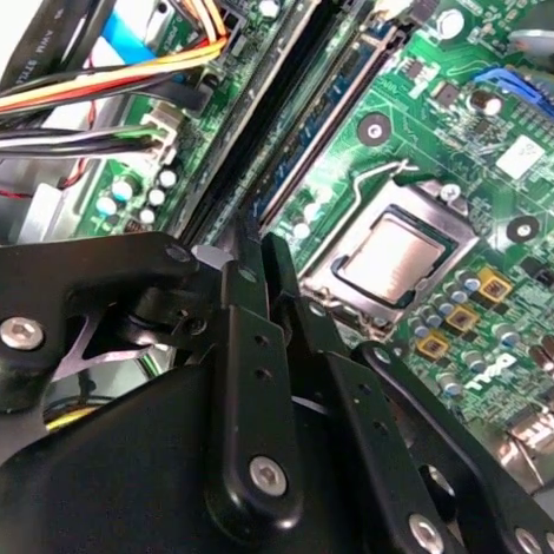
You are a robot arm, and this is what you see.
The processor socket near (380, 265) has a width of 2.3 inches.
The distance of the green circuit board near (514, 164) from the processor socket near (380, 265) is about 2.4 inches.
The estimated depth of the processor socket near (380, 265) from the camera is 7.5 inches.
